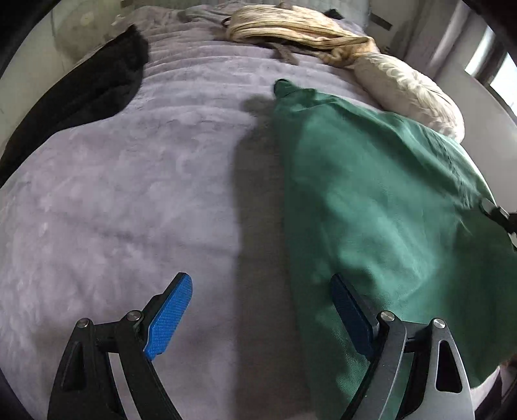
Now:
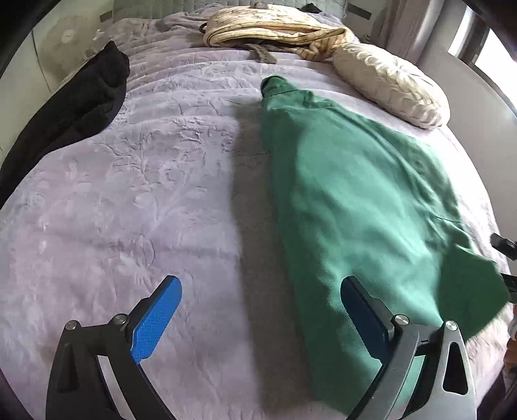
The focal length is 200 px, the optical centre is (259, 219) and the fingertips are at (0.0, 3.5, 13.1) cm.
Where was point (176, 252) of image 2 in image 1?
[186, 247]
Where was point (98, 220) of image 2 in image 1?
[105, 207]
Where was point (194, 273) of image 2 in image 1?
[201, 268]
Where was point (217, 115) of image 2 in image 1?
[239, 109]
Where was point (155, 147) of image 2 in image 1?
[173, 136]
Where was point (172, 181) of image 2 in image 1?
[188, 172]
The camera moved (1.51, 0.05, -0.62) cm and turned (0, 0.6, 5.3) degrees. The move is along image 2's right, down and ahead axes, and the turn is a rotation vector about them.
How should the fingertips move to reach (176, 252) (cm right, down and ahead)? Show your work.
Match in image 1: (186, 247)
Lens distortion: too large to triangulate
Depth by eye ≈ 16.0 cm
Right of the camera ≈ -7.2 cm
Down from the camera ≈ 2.8 cm
From the fingertips = (right, down, depth) − fingertips = (-7.2, 2.8, 16.0) − (0.0, 3.5, 13.1) = (-7.2, -0.7, 2.9) cm
Between the fingers? no
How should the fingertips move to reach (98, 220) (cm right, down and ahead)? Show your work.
Match in image 1: (105, 207)
Lens distortion: too large to triangulate
Depth by eye ≈ 16.4 cm
Right of the camera ≈ -17.5 cm
Down from the camera ≈ 0.1 cm
From the fingertips = (right, down, depth) − fingertips = (-17.5, 0.1, 16.4) − (0.0, 3.5, 13.1) = (-17.5, -3.4, 3.3) cm
Between the fingers? no
